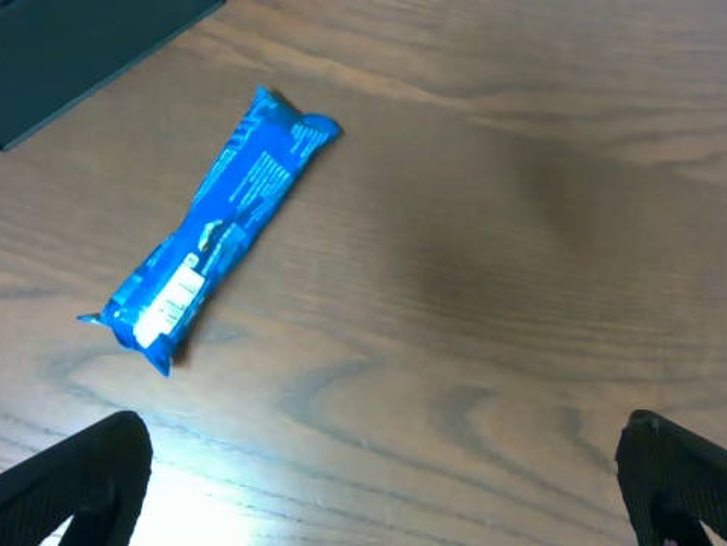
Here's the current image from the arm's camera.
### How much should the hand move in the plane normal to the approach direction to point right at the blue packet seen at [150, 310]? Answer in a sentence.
Go 124 mm left and 59 mm down.

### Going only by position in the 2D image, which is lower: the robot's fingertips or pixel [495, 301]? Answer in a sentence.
In the 2D image, the robot's fingertips appear lower than pixel [495, 301].

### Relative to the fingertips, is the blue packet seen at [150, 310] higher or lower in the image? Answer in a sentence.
In the image, the blue packet seen at [150, 310] appears higher than the fingertips.

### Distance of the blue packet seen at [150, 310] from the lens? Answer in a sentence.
The depth is 266 mm.

